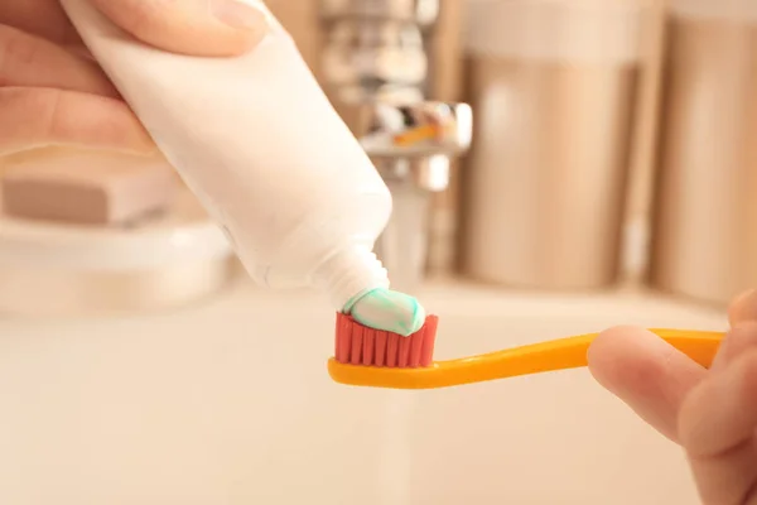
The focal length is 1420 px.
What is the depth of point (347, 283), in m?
0.368
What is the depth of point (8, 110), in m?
0.414
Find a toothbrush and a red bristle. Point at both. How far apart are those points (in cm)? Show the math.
Toothbrush: at (423, 371), depth ≈ 38.1 cm
Red bristle: at (384, 345), depth ≈ 38.0 cm
Offset in the image plane ≈ 1.3 cm
Depth offset = 38.1 - 38.0 = 0.1 cm
Distance = √(offset in the image plane² + depth offset²) = √(1.3² + 0.1²) = 1.3 cm
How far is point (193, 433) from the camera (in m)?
0.562
